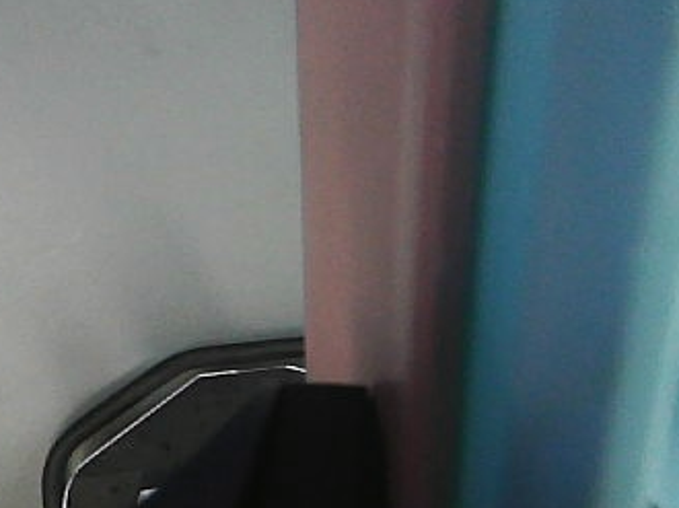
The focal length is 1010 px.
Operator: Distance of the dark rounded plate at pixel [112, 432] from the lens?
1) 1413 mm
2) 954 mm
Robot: 2) 954 mm
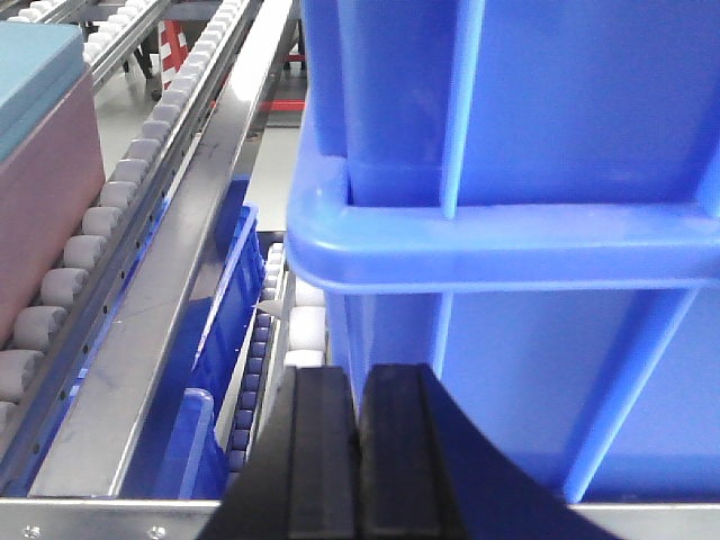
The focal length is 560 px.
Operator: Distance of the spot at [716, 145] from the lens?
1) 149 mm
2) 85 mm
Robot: 1) 149 mm
